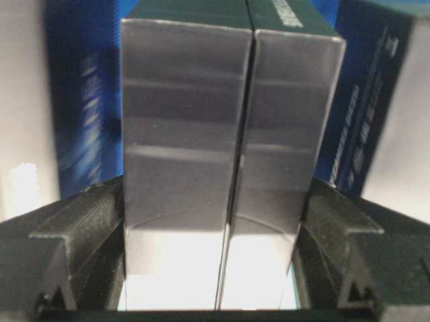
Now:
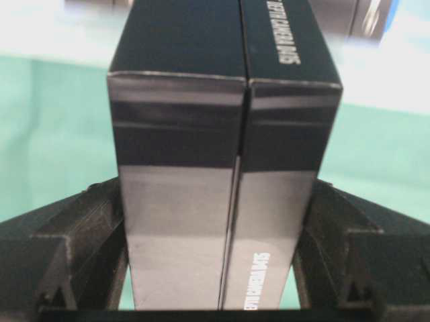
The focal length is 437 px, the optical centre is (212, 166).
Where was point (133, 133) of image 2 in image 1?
moved
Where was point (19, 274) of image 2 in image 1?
on the gripper
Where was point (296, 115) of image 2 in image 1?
moved
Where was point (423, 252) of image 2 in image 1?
on the gripper
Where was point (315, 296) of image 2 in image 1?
on the gripper
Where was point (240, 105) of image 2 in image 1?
moved
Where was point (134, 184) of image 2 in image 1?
moved
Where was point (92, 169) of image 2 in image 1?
out of view
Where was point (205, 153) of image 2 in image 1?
moved
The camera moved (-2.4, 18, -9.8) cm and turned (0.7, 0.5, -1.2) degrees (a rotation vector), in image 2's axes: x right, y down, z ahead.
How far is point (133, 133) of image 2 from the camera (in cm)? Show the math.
Same point in image 1: it moved, so can't triangulate
Depth by eye ≈ 9.4 cm
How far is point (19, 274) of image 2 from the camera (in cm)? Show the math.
Same point in image 1: it moves with the camera, so can't triangulate
Depth by eye ≈ 7.9 cm
